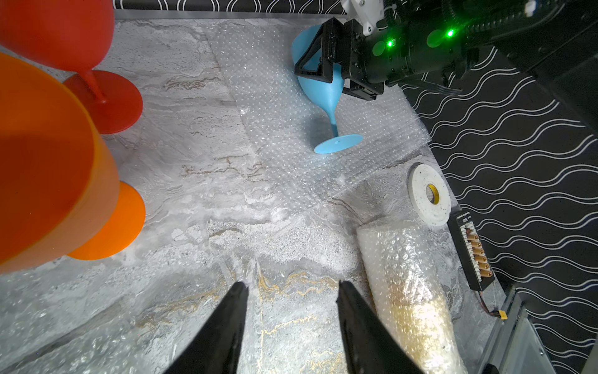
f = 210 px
required lateral move for the tilted light blue goblet seen at [323, 93]: right
Tool tip up/down in camera frame to the tilted light blue goblet seen at [323, 93]: up
